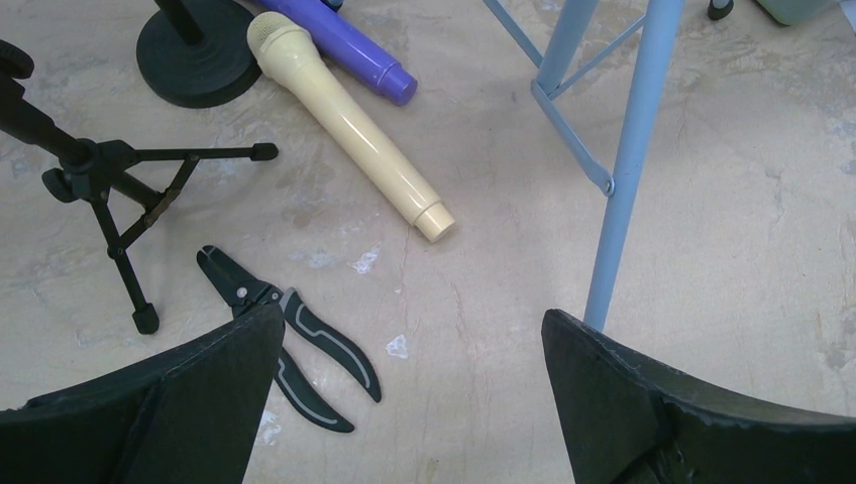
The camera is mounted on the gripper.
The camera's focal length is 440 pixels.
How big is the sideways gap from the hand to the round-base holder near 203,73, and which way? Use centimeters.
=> left 18.8 cm
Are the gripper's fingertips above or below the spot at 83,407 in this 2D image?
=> above
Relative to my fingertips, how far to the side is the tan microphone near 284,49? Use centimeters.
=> left 11.1 cm
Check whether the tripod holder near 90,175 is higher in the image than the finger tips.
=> yes
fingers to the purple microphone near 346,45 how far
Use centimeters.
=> 29.2 cm
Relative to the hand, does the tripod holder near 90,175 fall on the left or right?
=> left
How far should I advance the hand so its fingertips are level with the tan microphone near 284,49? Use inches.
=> 10.3 in
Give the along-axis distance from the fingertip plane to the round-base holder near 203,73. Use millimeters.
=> 272 mm
